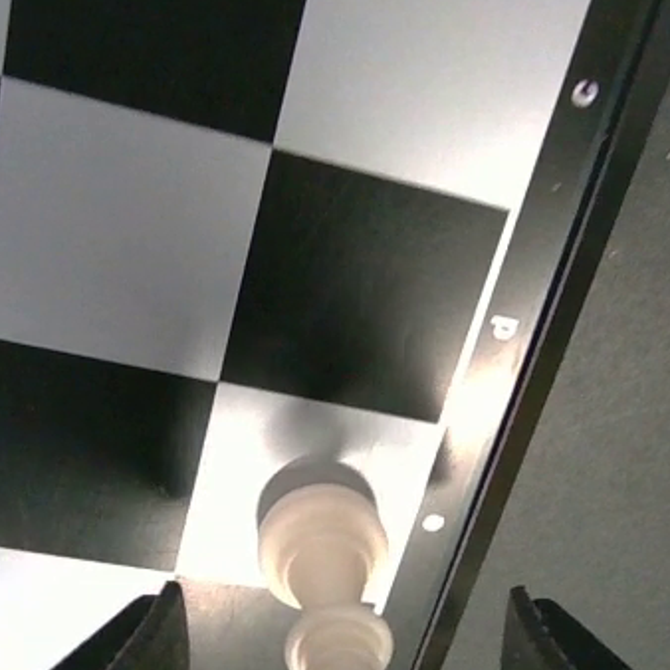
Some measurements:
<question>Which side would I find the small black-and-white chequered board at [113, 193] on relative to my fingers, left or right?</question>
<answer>Left.</answer>
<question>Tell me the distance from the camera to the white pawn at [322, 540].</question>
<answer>10.4 centimeters.</answer>
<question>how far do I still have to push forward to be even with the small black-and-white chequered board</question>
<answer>2.1 centimeters.</answer>
